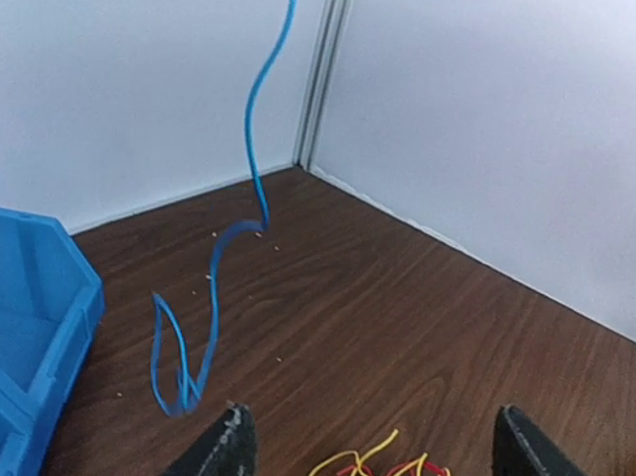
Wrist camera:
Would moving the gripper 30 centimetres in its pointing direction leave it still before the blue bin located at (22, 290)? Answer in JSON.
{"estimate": false}
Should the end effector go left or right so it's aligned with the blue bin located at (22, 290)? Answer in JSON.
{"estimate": "left"}
